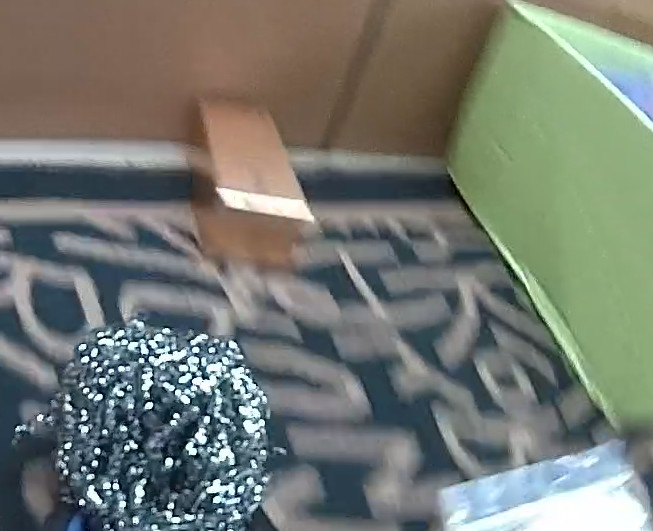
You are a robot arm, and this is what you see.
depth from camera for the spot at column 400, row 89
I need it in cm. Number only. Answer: 33.5
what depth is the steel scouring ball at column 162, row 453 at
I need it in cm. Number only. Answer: 12.3
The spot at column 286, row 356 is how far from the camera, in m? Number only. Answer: 0.223
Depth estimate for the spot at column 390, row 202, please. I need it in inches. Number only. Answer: 12.7
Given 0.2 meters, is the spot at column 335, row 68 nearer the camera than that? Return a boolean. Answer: False
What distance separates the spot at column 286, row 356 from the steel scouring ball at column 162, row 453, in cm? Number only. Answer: 10.2
